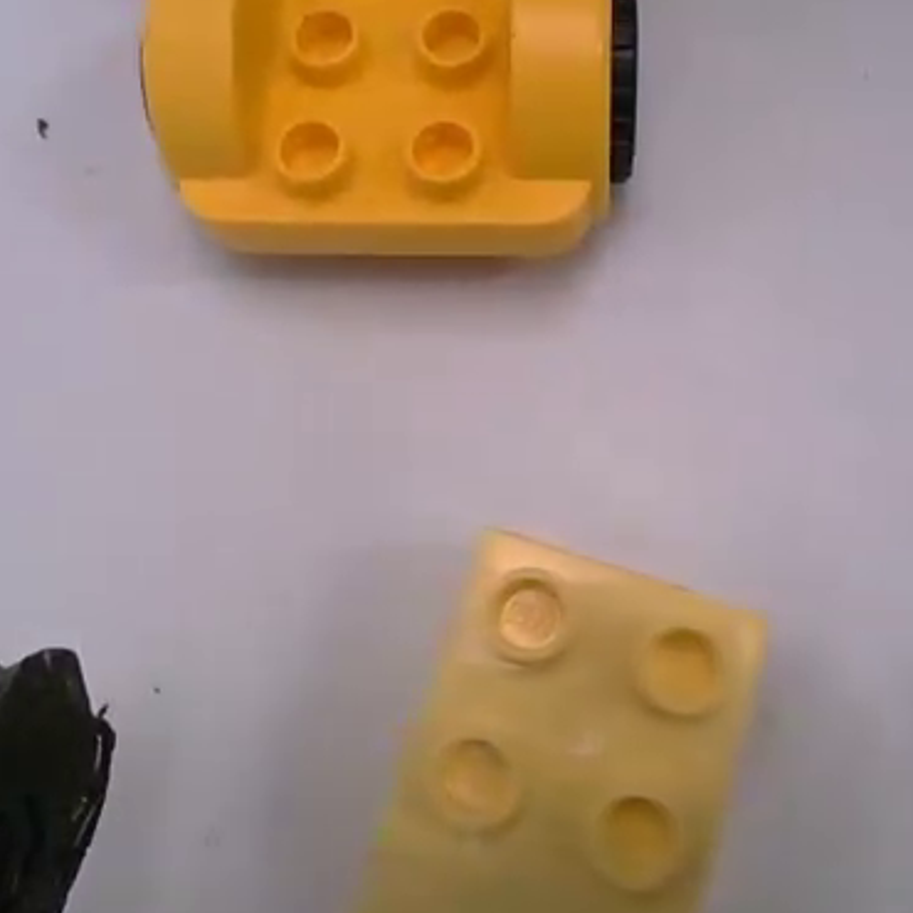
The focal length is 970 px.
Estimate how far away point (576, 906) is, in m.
0.093
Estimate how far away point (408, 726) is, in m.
0.116
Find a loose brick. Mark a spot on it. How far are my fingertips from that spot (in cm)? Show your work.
Where the fingertips would meet: pixel (556, 711), depth ≈ 9.5 cm
Loose brick: pixel (581, 761), depth ≈ 9.6 cm
Ahead = object depth - fingertip depth = 9.6 - 9.5 = 0.1 cm
Right of the fingertips ≈ 0.2 cm
Down from the fingertips ≈ 0.6 cm
Distance = √(ahead² + right² + down²) = √(0.1² + 0.2² + 0.6²) = 0.6 cm
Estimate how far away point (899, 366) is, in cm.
12.7
